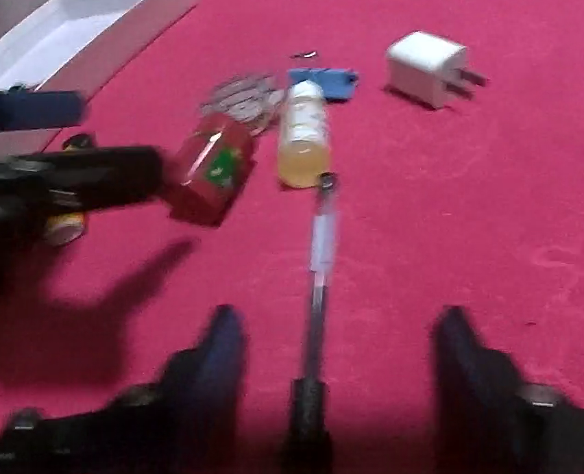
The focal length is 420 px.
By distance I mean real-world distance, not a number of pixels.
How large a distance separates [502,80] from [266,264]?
5.91 inches

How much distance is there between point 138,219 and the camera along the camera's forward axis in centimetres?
19.2

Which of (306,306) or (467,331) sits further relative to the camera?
(306,306)

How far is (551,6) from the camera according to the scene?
0.222 metres

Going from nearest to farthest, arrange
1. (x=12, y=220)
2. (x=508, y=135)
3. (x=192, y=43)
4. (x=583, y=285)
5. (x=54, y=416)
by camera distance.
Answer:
(x=12, y=220)
(x=583, y=285)
(x=54, y=416)
(x=508, y=135)
(x=192, y=43)

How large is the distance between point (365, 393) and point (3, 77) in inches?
20.38

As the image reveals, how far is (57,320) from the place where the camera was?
0.554 feet

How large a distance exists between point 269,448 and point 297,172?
10.5 cm

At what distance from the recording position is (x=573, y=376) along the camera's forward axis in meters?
0.103

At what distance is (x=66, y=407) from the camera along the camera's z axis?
143mm

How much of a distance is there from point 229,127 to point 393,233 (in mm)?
80

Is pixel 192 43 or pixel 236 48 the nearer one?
pixel 236 48

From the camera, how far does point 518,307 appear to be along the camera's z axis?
12.2 cm

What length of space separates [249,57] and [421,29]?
113 mm

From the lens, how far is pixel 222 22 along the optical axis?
0.305m

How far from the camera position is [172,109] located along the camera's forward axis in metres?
0.243

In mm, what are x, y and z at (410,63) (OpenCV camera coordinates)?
(53, -79, 176)

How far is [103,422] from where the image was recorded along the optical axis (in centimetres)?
7.4

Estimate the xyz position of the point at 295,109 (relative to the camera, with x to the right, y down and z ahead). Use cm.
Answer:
(0.1, -5.5, 17.9)

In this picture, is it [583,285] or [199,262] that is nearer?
[583,285]

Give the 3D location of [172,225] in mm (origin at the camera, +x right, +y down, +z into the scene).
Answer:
(-54, -4, 184)

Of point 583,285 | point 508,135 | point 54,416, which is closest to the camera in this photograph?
point 583,285

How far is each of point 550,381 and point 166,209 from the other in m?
0.171
